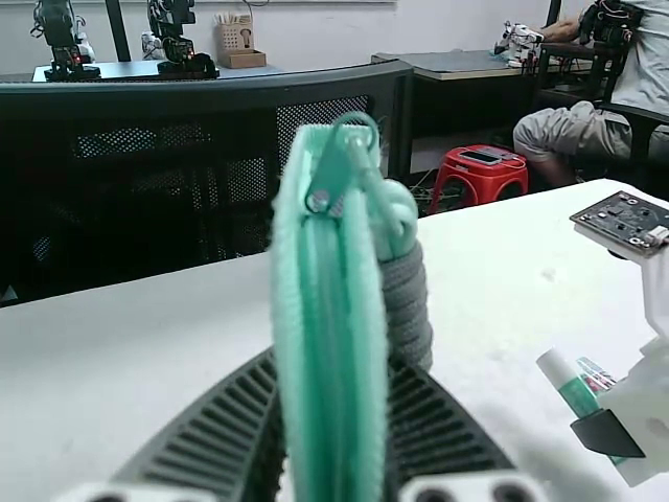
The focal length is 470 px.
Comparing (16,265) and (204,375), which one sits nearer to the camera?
(204,375)

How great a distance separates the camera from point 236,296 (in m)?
0.441

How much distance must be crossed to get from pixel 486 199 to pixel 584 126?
0.409 metres

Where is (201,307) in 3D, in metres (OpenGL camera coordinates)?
(-0.122, -0.049, -0.428)

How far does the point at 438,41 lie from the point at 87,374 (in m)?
2.589

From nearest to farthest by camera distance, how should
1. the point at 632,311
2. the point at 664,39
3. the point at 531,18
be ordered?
the point at 632,311
the point at 664,39
the point at 531,18

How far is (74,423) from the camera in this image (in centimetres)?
32.4

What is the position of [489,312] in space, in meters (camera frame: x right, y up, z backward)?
(0.148, -0.055, -0.453)

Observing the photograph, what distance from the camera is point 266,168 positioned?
556mm

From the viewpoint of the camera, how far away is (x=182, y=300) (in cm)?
44.1

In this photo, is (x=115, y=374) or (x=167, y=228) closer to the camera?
(x=115, y=374)

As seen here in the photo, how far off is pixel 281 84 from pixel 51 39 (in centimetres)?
87.0

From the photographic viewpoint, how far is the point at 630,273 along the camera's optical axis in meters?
0.505

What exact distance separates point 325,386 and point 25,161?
0.473 metres

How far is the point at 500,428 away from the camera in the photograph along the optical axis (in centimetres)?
33.1

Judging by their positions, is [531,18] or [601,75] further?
[531,18]

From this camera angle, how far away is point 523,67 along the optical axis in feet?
6.744

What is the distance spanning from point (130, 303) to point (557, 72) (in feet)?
6.907

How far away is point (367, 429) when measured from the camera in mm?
95

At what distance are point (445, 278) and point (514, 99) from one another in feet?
7.112

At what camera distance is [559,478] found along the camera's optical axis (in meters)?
0.295

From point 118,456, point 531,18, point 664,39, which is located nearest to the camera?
point 118,456

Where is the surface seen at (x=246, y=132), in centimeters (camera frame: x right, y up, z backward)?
(-9.8, 13.3, -51.6)
